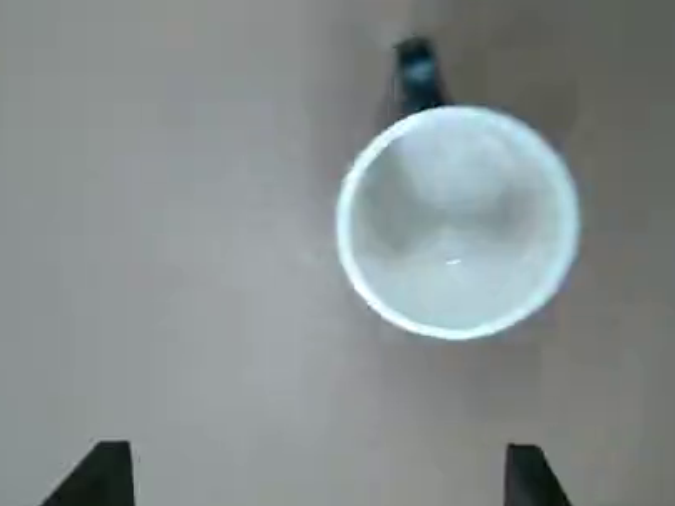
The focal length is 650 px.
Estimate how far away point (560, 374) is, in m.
0.36
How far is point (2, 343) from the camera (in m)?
0.37
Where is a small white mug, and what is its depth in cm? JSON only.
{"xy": [456, 209], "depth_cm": 34.0}
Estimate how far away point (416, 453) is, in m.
0.38
